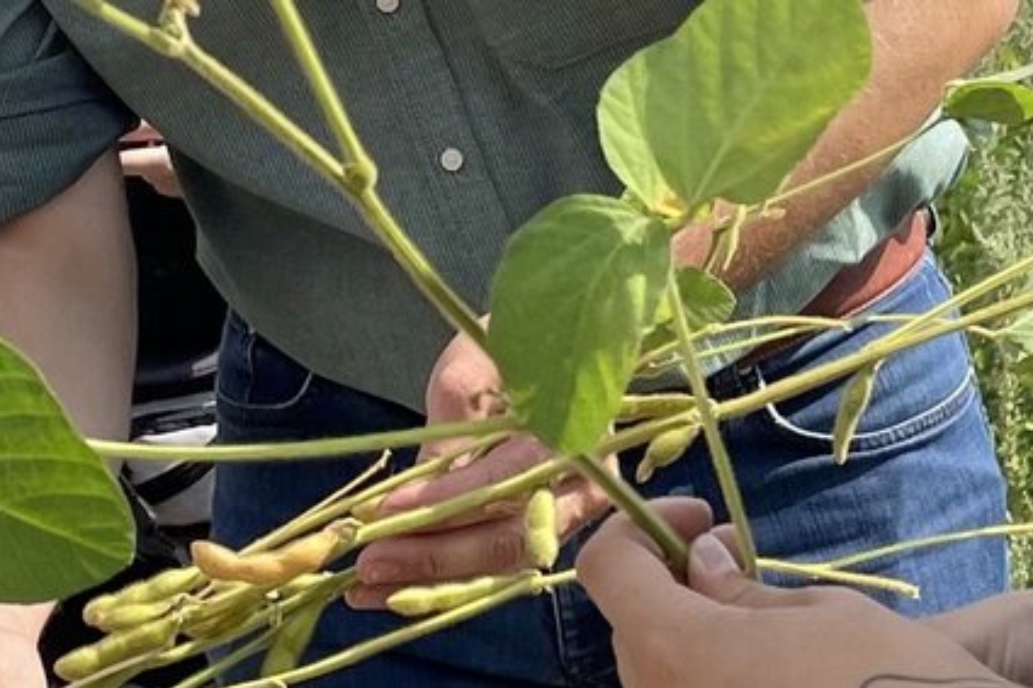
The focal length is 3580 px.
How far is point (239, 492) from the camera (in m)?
1.818
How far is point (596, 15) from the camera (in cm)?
165.1
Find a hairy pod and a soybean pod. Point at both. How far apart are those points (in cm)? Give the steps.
Hairy pod: pixel (268, 560), depth ≈ 130.1 cm
Soybean pod: pixel (448, 594), depth ≈ 130.2 cm
Gap in the image plane ≈ 6.7 cm
Depth gap = 130.2 − 130.1 = 0.1 cm
Straight-line distance = √(gap in the image plane² + depth gap²) = √(6.7² + 0.1²) = 6.7 cm
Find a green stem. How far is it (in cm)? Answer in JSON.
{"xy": [341, 657], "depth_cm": 135.1}
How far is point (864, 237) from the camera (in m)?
1.681
